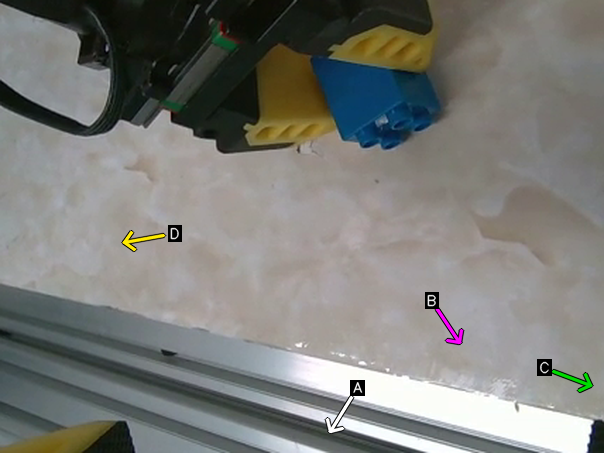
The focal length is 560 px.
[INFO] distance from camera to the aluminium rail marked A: 270 mm
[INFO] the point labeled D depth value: 334 mm
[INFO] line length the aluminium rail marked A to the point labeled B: 85 mm
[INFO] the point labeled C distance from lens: 200 mm
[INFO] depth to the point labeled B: 228 mm
